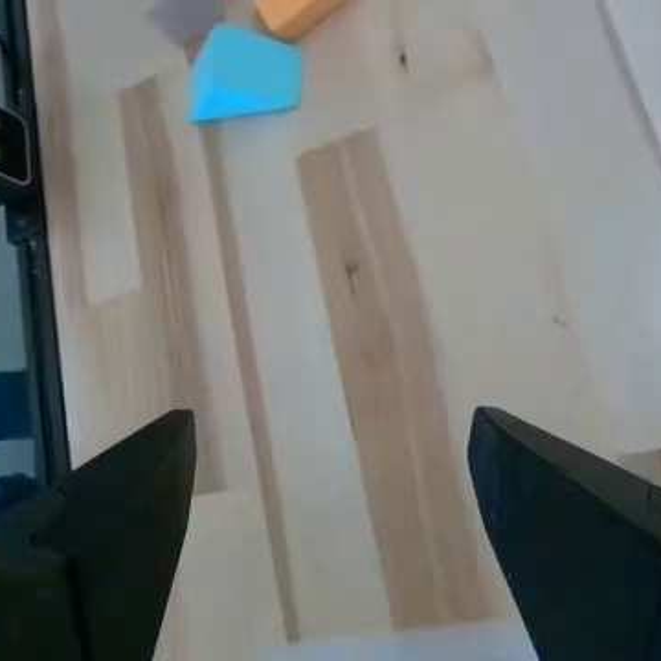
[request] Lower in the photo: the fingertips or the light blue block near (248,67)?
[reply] the fingertips
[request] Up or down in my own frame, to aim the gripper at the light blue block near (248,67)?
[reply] up
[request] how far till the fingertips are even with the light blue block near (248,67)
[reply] ~19.4 centimeters
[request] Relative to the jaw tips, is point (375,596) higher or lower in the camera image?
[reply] lower
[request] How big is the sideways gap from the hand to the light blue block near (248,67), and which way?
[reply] 2.4 centimeters left
